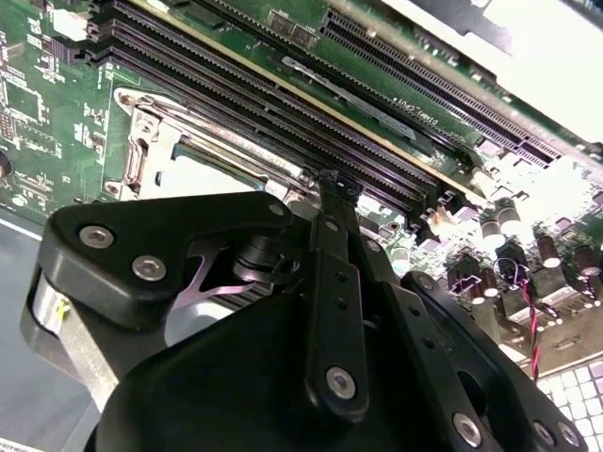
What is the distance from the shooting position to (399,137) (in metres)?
0.116

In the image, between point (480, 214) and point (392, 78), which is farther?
point (480, 214)

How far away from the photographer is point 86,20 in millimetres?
116

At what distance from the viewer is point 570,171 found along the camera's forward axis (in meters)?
0.135

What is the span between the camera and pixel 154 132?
0.500ft

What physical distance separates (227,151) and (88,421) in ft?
0.487

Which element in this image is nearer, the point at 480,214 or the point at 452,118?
the point at 452,118

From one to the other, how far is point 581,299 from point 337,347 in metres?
0.141

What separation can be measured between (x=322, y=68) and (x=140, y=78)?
7.3 cm

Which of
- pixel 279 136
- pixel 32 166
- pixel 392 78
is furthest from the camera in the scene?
pixel 32 166

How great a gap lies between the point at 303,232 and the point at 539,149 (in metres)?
0.081

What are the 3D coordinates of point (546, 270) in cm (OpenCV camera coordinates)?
(10.9, 2.1, 16.3)

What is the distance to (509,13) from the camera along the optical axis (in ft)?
0.162

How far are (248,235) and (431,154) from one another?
0.063 m

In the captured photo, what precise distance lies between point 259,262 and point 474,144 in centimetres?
8.9

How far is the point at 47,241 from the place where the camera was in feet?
0.226

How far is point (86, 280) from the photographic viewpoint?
6.7 cm

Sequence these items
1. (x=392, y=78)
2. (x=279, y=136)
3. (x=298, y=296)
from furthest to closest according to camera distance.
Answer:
(x=279, y=136)
(x=392, y=78)
(x=298, y=296)

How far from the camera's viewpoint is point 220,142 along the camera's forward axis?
0.154 m

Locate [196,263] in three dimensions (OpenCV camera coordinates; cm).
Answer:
(-2.6, 1.0, 9.6)

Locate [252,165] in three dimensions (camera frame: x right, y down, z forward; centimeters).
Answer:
(-2.0, -2.5, 15.7)

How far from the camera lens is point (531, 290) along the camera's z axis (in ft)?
0.546
